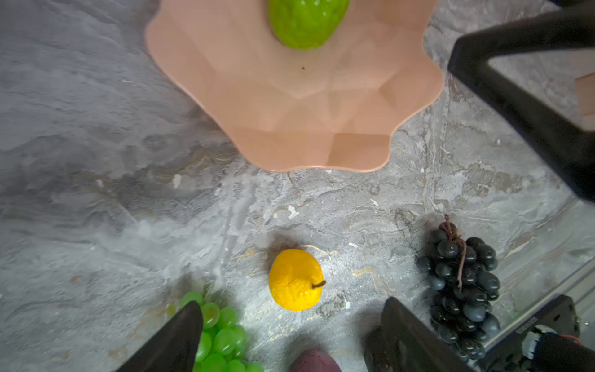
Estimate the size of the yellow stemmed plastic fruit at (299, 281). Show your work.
Actual size ≈ 5.2 cm
Edge pixels: (270, 272), (322, 288)
Apparent size = √((322 − 270)² + (288 − 272)²) = 54 px
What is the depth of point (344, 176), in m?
0.243
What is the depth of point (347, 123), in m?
0.215
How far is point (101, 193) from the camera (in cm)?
18.6
